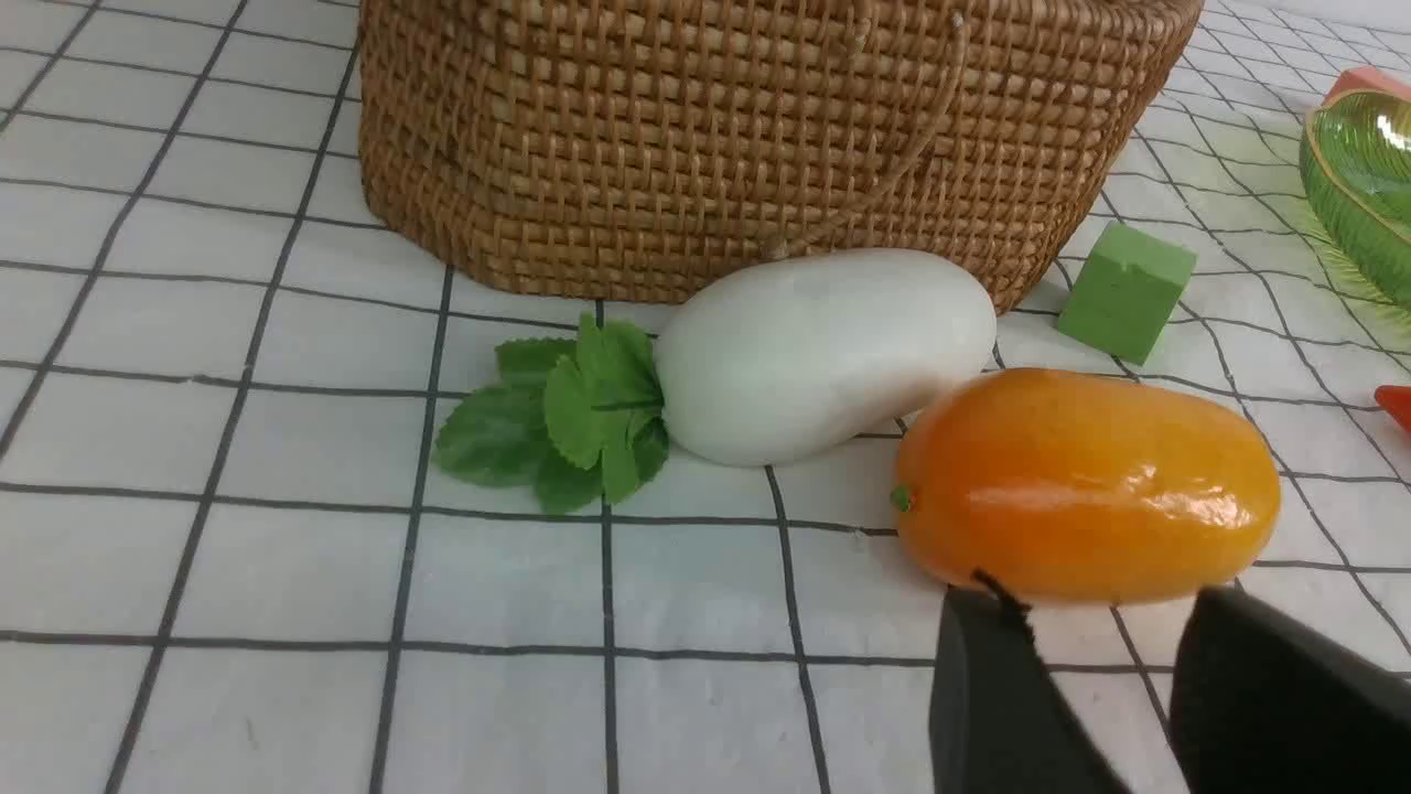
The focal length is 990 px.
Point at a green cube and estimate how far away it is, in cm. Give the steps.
Position in the image: (1139, 268)
Edge pixels: (1098, 349), (1153, 237)
Size in the image = √((1153 - 1098)² + (349 - 237)²) = 125 px
Real size ≈ 4.7 cm
Distance from the camera = focal length · real size / size in the image = 990 · 4.7 / 125 = 37.2 cm
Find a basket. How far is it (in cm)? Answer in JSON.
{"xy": [620, 147], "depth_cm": 30.1}
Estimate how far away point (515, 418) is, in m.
0.280
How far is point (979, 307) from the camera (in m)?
0.305
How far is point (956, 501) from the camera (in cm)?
24.0
